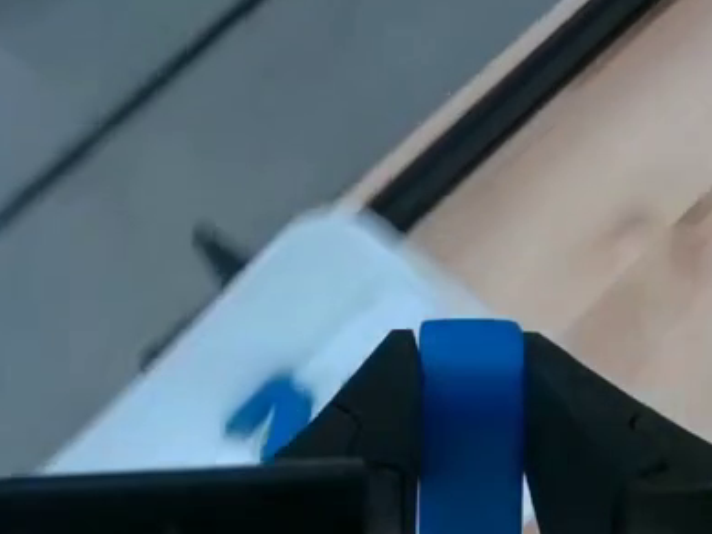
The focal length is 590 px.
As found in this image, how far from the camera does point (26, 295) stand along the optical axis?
1.688 meters

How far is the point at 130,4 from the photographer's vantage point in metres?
2.015

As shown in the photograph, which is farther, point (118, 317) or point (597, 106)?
point (118, 317)

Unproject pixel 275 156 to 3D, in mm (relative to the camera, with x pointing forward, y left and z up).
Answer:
(1551, 202, 285)

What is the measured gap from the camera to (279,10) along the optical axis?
5.752 feet

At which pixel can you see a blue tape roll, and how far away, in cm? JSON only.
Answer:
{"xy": [473, 423], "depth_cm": 9.2}

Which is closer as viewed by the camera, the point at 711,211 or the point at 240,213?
the point at 711,211

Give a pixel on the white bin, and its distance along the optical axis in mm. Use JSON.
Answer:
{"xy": [231, 375], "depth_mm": 262}

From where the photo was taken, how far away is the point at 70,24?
6.861 ft

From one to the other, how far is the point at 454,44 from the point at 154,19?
1.027 metres

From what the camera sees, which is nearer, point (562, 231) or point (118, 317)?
point (562, 231)

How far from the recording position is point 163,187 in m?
1.657

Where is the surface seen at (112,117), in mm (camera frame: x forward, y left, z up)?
(1851, 721, 447)

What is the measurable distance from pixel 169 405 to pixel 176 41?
183.9 centimetres

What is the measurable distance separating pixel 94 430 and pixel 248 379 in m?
0.063

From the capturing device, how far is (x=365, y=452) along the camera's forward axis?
0.064 meters

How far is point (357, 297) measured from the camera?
0.920ft

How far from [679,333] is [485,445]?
196 millimetres

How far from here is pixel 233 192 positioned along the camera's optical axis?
1557mm
